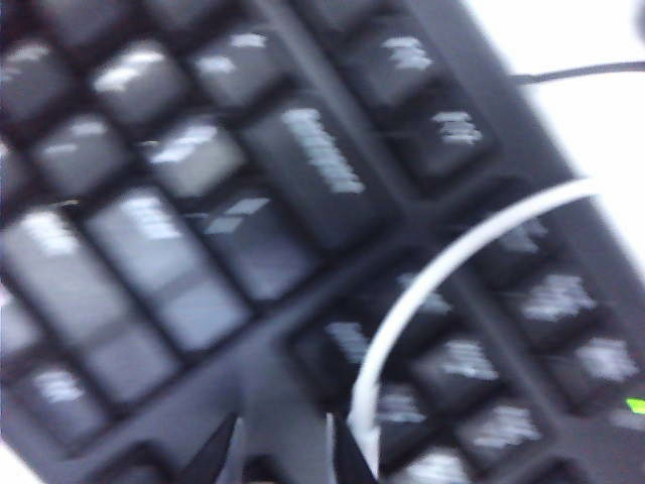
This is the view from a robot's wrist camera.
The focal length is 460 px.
**Question:** How far away from the fingertips is the black keyboard at (234, 175), in cm?
**Answer:** about 5.3 cm

